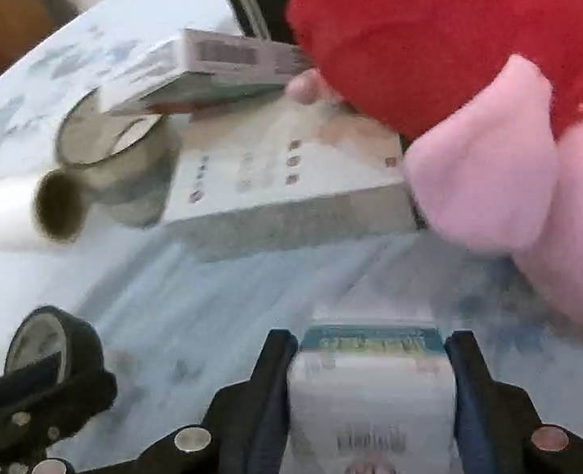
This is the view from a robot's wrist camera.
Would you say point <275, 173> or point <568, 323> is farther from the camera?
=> point <275, 173>
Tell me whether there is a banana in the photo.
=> No, there is no banana in the photo.
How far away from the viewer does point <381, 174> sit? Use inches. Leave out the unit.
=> 7.5
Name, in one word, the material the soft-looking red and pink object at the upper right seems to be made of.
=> Fabric
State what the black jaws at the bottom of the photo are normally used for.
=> They are normally used for gripping and picking up objects.
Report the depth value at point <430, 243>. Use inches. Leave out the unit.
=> 8.1
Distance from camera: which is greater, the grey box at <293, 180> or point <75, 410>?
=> grey box at <293, 180>
